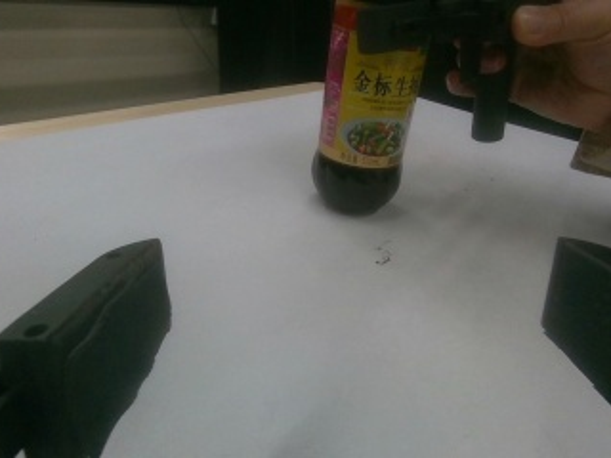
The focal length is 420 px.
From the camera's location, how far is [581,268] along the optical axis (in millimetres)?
76

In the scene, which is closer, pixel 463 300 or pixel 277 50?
pixel 463 300

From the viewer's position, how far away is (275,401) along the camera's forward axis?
16.4 cm

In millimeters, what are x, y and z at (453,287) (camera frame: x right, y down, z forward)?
(87, 34, 240)

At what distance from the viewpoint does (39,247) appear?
0.231 meters

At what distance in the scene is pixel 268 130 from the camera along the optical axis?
1.422ft

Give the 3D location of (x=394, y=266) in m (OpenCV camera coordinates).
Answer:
(0.054, 0.023, 0.251)

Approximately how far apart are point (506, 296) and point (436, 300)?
0.046m

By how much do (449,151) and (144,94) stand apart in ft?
5.064

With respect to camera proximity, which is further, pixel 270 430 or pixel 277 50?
pixel 277 50

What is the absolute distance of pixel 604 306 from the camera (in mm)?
71

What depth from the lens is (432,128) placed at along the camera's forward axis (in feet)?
1.676

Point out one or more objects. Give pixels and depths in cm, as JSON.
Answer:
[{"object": "bottle", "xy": [367, 123], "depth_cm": 26.0}]

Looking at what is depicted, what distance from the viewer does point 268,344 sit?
0.189 meters

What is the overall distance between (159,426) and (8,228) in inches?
6.62

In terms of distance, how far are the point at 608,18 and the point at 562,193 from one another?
186mm

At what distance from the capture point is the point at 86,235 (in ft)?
0.804
